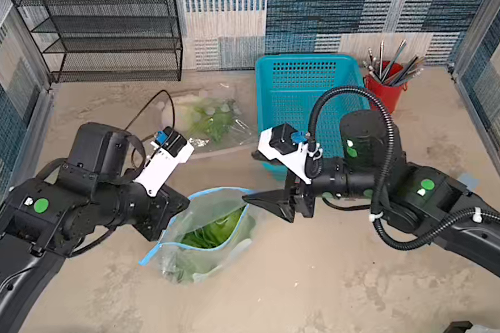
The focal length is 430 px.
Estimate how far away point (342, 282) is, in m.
0.863
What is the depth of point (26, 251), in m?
0.425
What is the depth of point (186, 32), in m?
1.162
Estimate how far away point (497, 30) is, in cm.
108.8
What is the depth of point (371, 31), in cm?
117.8
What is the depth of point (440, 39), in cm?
120.2
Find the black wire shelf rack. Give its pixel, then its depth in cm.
(85, 13), 110.9 cm
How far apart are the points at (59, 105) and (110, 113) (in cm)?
16.2
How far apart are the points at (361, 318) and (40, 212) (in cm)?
65.1
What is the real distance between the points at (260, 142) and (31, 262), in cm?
30.0
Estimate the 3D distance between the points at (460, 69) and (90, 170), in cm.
112.3
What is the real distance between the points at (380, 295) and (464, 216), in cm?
42.8
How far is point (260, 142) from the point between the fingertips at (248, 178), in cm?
10.9
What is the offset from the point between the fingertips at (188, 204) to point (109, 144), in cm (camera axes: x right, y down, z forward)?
-7.6, -10.6, -16.6
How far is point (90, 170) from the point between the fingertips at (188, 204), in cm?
22.0
